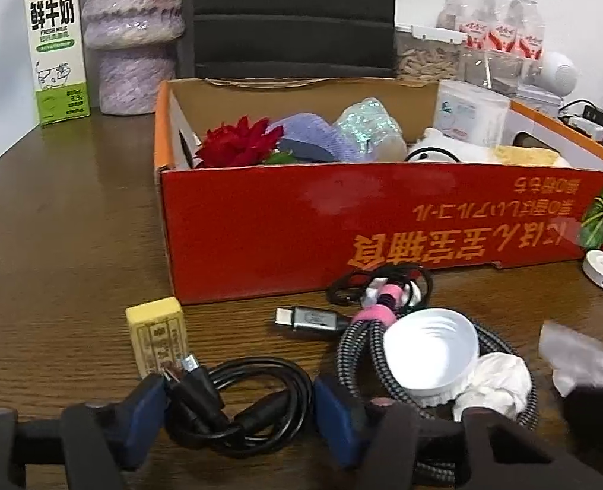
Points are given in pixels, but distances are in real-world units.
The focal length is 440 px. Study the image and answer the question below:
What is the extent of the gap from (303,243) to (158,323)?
0.259 feet

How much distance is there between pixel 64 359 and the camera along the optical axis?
175 millimetres

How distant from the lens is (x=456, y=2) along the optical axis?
58.9cm

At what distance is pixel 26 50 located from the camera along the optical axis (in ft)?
1.791

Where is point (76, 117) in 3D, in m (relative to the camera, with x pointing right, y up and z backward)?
(-0.300, 0.181, -0.532)

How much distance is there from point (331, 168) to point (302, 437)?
10.9 centimetres

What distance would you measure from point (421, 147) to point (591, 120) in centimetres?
64.7

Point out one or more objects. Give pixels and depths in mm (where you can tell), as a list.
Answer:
- white cylindrical container [471, 113]: 332 mm
- coiled black cable [240, 406]
- red cardboard box [364, 228]: 211 mm
- red artificial flower [240, 142]: 241 mm
- small yellow block [159, 335]: 159 mm
- white cap [432, 350]: 163 mm

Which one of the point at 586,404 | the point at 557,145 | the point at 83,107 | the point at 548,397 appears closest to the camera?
the point at 586,404

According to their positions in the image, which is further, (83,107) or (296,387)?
(83,107)

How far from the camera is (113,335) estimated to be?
0.191 meters

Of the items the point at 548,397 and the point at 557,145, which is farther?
the point at 557,145

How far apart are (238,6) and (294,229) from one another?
412 millimetres

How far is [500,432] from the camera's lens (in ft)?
0.284

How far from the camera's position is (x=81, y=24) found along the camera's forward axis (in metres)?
0.481

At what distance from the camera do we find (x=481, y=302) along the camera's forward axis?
0.754 feet

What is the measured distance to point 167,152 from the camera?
19.2 cm

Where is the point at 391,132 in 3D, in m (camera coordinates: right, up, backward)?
(0.072, 0.089, -0.340)
